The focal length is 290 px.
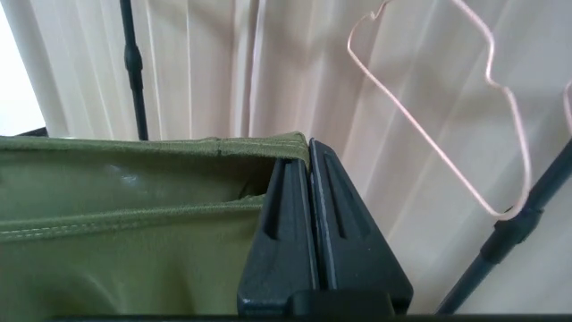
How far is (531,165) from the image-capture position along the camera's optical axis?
0.560 metres

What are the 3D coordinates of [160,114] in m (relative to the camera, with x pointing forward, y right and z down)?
(0.921, -0.398, -0.155)

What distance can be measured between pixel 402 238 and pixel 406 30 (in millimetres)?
519

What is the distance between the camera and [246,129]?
834 mm

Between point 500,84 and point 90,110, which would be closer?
point 500,84

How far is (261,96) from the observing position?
752mm

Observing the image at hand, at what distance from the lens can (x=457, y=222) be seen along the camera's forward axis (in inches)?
27.19

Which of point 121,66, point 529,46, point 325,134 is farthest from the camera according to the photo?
point 121,66

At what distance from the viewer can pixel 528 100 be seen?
509 millimetres

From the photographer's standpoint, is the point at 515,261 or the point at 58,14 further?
the point at 58,14

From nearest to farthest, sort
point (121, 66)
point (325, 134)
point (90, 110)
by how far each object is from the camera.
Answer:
point (325, 134), point (121, 66), point (90, 110)

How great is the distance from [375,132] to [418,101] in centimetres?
11.4

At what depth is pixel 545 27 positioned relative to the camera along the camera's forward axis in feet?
1.481

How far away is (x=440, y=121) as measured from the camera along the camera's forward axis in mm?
594

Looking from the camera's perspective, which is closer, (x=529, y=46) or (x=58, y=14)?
(x=529, y=46)

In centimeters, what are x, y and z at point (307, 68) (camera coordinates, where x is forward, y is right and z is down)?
(66.1, 4.8, -21.4)

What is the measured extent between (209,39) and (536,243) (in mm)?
886

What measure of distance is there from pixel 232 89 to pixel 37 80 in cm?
95.7

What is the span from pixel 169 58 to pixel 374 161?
62.0 centimetres

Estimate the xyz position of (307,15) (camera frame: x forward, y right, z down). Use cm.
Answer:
(60.1, 4.4, -30.5)

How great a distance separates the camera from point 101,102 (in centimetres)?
105.5

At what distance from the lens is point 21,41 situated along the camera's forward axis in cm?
106.6

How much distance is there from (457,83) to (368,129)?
0.644ft
